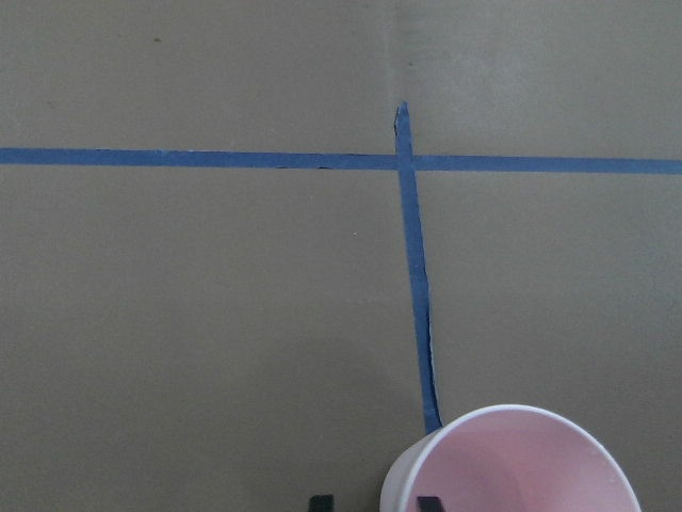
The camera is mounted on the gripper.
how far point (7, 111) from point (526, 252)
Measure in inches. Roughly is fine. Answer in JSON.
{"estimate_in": 12}
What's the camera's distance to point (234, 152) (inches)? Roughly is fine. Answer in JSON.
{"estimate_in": 11}
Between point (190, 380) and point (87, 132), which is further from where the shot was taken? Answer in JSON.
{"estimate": "point (87, 132)"}
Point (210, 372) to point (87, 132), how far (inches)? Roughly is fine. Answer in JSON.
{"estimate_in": 6}
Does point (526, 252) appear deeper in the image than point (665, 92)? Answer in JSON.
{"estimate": false}
